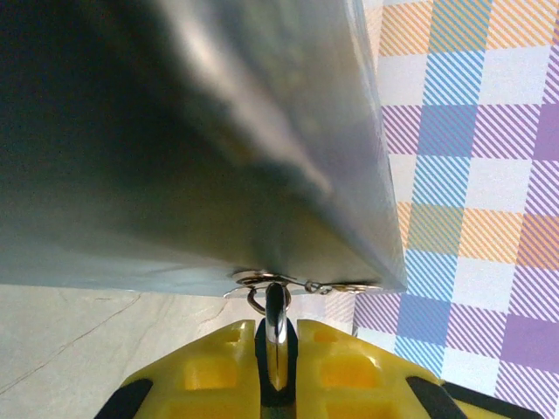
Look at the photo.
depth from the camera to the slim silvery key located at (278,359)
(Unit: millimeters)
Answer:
Its depth is about 71 mm.
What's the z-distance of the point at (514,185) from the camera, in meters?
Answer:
Around 0.564 m.
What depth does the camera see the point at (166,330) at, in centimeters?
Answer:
I'd say 16.8 cm.
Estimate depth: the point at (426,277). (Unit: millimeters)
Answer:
637 mm, roughly.
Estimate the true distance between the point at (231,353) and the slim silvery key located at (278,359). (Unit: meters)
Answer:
It's about 0.010 m.
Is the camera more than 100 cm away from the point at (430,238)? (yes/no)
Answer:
no
